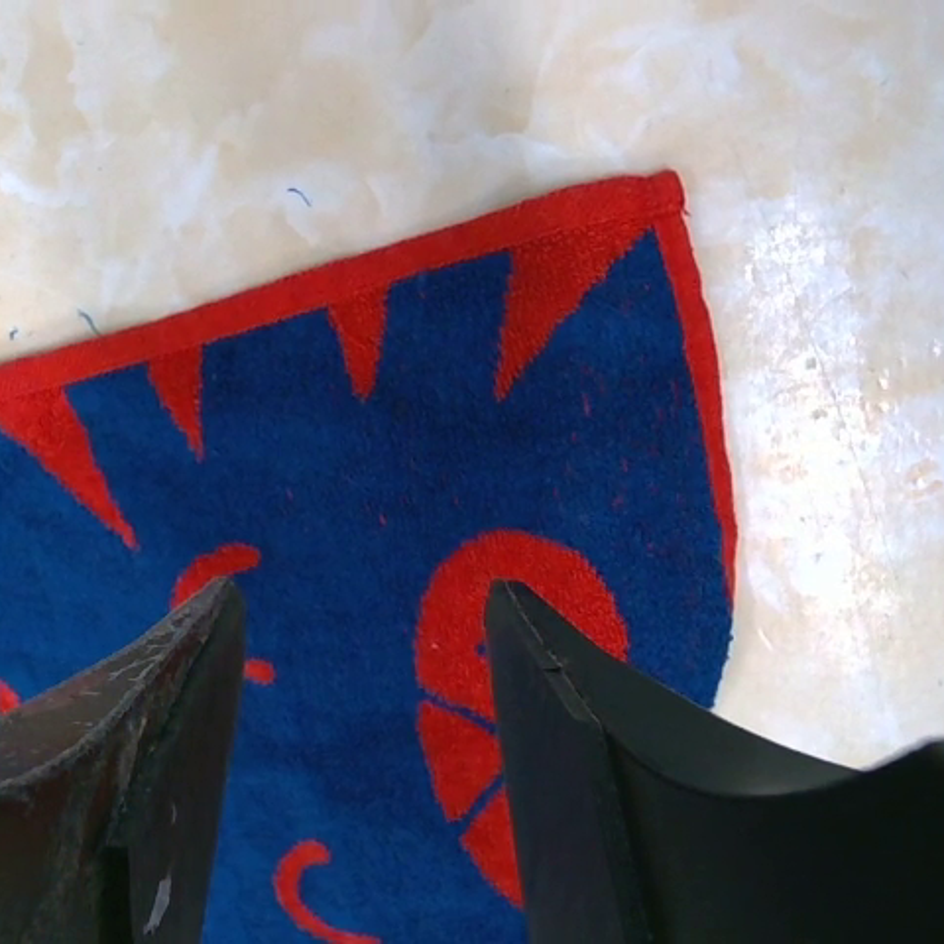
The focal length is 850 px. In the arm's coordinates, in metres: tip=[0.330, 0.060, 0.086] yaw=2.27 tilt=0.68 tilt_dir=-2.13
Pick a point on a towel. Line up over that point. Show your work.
Towel: at (412, 427)
Where the gripper would land: (441, 499)
Offset right in the image ≈ -0.007 m
Offset up in the image ≈ 0.018 m
Image right, in the arm's axes = (cos(yaw), sin(yaw)) = (cos(2.27), sin(2.27)) = (-0.644, 0.765)
Image up, in the arm's axes = (-sin(yaw), cos(yaw)) = (-0.765, -0.644)
Move = offset right × image right + offset up × image up = -0.007 × (-0.644, 0.765) + 0.018 × (-0.765, -0.644) = (-0.009, -0.017) m
Target = tip + move = (0.330, 0.060) + (-0.009, -0.017) = (0.321, 0.043) m
Distance to move = √((-0.009)² + (-0.017)²) = 0.019 m
Lined up before moving (within 0.02 m)? 0.019 < 0.02, so yes
